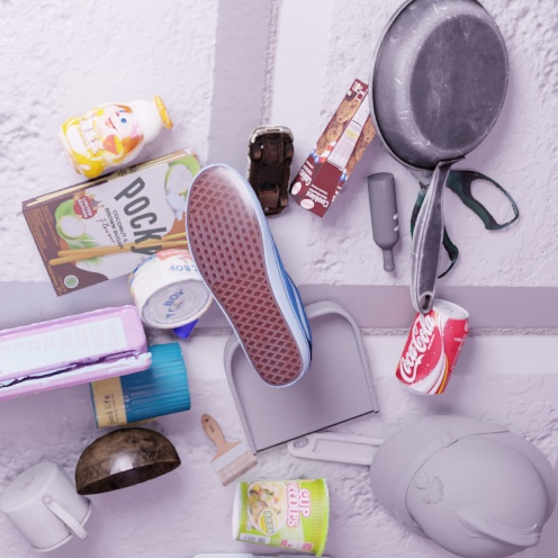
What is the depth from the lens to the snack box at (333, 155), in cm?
109.4
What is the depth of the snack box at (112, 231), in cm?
108.5
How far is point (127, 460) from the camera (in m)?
1.146
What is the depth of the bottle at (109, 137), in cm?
102.8
